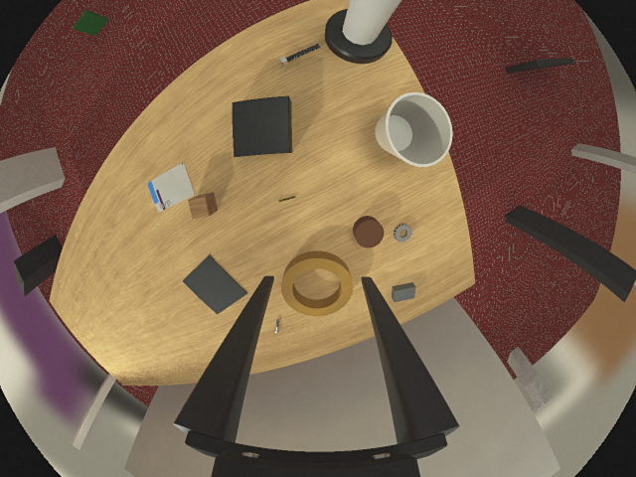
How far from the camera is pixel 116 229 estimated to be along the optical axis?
11.91 inches

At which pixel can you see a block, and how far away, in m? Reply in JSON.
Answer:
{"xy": [203, 205], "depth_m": 0.264}

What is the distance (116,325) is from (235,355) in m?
0.690

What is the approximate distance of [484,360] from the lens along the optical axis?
35.6cm

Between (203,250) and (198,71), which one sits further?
(203,250)

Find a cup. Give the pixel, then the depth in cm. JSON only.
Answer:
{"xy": [415, 129], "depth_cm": 24.6}

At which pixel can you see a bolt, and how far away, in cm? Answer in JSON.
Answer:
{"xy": [298, 54], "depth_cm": 21.0}

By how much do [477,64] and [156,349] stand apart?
1.810m

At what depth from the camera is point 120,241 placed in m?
0.313

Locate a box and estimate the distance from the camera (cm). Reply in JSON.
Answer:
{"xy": [261, 126], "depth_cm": 22.7}

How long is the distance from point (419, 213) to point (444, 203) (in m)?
0.048

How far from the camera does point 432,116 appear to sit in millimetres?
200

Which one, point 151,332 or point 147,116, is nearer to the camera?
point 147,116

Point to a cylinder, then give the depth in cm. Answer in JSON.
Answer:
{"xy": [368, 232], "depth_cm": 29.5}

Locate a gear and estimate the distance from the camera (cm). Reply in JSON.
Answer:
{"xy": [399, 229], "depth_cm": 30.8}

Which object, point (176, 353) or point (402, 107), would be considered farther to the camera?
point (176, 353)

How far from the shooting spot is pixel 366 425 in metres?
0.377

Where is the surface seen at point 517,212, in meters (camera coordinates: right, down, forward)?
(1.225, -0.162, 0.937)

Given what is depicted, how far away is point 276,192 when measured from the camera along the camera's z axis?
29.2cm

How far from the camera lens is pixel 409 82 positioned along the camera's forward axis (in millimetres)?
231

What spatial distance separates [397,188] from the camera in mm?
292

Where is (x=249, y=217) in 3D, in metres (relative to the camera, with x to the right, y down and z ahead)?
(-0.099, -0.031, 0.304)

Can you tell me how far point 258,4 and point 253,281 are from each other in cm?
120.1
